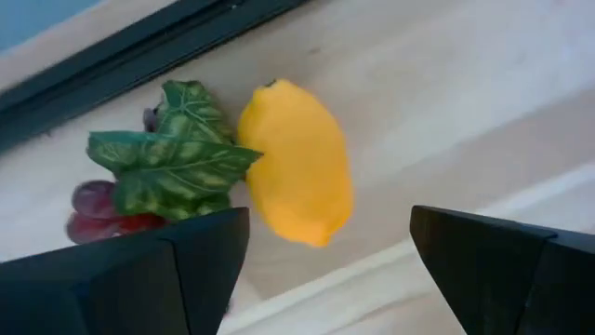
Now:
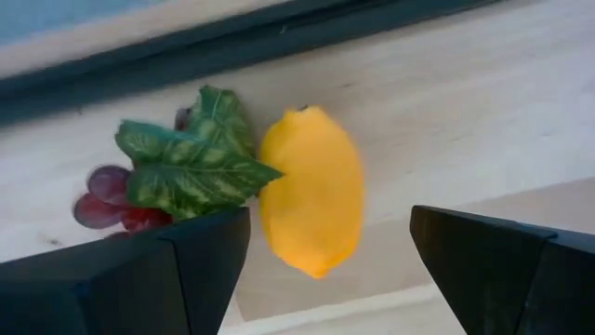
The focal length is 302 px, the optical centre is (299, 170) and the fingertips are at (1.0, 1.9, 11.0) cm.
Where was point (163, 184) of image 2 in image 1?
[147, 189]
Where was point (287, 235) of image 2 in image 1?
[282, 213]
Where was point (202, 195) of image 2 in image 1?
[188, 191]
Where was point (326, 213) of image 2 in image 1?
[315, 183]
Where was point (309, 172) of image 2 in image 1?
[288, 146]
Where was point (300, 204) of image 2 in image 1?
[288, 179]
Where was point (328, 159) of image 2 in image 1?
[307, 129]
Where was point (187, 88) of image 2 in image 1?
[152, 87]
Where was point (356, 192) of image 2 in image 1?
[340, 155]
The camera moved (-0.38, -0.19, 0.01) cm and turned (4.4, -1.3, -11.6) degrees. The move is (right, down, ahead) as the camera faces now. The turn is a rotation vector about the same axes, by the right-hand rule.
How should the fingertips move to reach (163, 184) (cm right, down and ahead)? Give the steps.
Same point in image 1: (147, 189)
Lens distortion: small
With the camera's turn undone = (147, 189) rotated by (-4.4, 1.3, 11.6) degrees = (152, 182)
Disparity in x = 152 - 163 = -11 px
Pixels from centre = 152 - 299 = -147 px
Depth = (focal length · move right - pixels from centre · move ahead) / disparity = (302 · (-0.38) - (-147) · 0.01) / (-11) = (-114.76 - (-1.47)) / (-11) = -113.29 / (-11) = 10.3 cm
Right of the camera = (x - centre x) · depth / focal length = (163 - 299) · 10.3 / 302 = -4.6 cm
Down from the camera = (y - centre y) · depth / focal length = (184 - 170) · 10.3 / 302 = 0.5 cm
From the fingertips = (right, down, depth) - fingertips = (-4.6, 0.5, 10.3) - (1.0, 1.9, 11.0) = (-5.6, -1.4, -0.7) cm
Between the fingers? no
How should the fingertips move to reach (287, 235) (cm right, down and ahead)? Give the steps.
Same point in image 1: (282, 213)
Lens distortion: small
With the camera's turn undone = (282, 213) rotated by (-4.4, 1.3, 11.6) degrees = (278, 233)
Disparity in x = 278 - 287 = -9 px, too small to triangulate
Depth ≈ 12.2 cm
Right of the camera = (x - centre x) · depth / focal length = (287 - 299) · 12.2 / 302 = -0.5 cm
Down from the camera = (y - centre y) · depth / focal length = (235 - 170) · 12.2 / 302 = 2.6 cm
From the fingertips = (right, down, depth) - fingertips = (-0.5, 2.6, 12.2) - (1.0, 1.9, 11.0) = (-1.5, 0.7, 1.2) cm
Between the fingers? maybe
